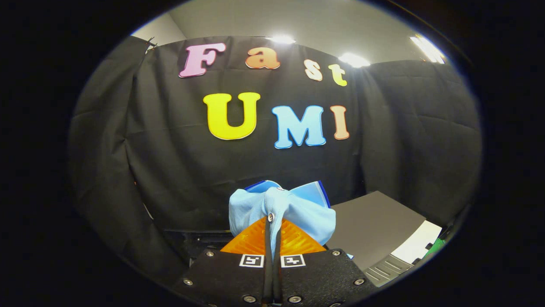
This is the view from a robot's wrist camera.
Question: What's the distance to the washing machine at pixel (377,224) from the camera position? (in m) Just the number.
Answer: 0.304

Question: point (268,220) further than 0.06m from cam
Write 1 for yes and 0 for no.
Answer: 1

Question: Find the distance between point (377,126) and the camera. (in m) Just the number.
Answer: 0.917

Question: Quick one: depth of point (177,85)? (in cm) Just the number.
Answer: 55.9

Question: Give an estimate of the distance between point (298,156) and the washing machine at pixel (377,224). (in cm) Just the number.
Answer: 68.0

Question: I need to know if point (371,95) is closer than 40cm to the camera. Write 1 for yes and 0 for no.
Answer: 0

